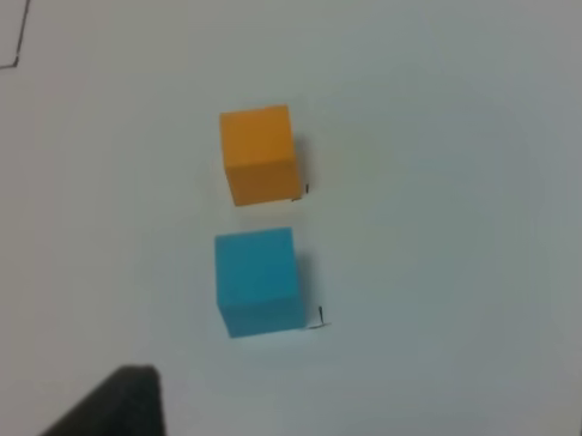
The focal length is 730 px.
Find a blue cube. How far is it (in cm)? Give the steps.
Position in the image: (260, 302)
Endpoints: (251, 232), (265, 332)
Apparent span = √((265 − 251)² + (332 − 232)²) = 101 px
Actual span ≈ 5.3 cm
Depth = focal length × actual span / apparent span = 730 × 5.3 / 101 = 38.3 cm
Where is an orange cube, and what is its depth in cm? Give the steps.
Position in the image: (258, 138)
Endpoints: (253, 110), (266, 200)
Apparent span = √((266 − 253)² + (200 − 110)²) = 91 px
Actual span ≈ 5.3 cm
Depth = focal length × actual span / apparent span = 730 × 5.3 / 91 = 42.5 cm
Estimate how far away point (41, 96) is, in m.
0.492
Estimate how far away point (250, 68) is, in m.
0.501
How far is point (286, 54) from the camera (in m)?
0.508
